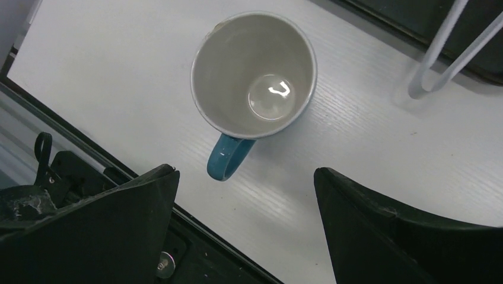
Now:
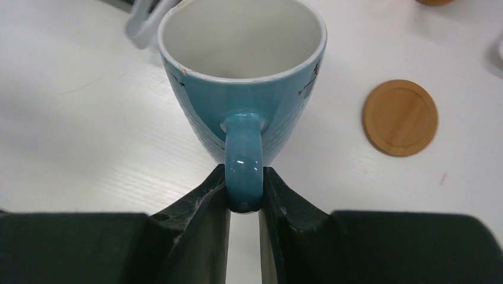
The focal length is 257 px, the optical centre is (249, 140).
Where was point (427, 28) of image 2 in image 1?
out of view
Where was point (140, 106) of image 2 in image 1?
[380, 160]
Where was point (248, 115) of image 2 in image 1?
moved
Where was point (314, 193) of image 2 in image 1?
out of view
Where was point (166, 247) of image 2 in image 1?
on the gripper
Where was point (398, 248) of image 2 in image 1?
on the gripper
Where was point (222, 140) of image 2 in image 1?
moved
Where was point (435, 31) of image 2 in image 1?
out of view
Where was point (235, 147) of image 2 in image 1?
moved
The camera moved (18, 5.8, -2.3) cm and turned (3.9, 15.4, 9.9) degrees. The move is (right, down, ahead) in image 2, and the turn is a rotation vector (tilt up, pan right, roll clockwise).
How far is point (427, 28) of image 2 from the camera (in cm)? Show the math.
In image 1: out of view, so can't triangulate
Depth ≈ 30.6 cm
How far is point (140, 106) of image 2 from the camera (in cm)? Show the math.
In image 1: (380, 160)
Lens distortion: small
With the camera's turn undone = (380, 160) rotated by (-3.9, -15.4, -9.9) degrees = (305, 160)
Shift in x = 305 - 140 = 165 px
Pixels from centre = 305 - 249 = 56 px
Depth = (focal length · move right - pixels from centre · move ahead) / shift = (257 · 18 - 56 · (-2.3)) / 165 = (4626 - (-128.8)) / 165 = 4754.8 / 165 = 28.8 cm
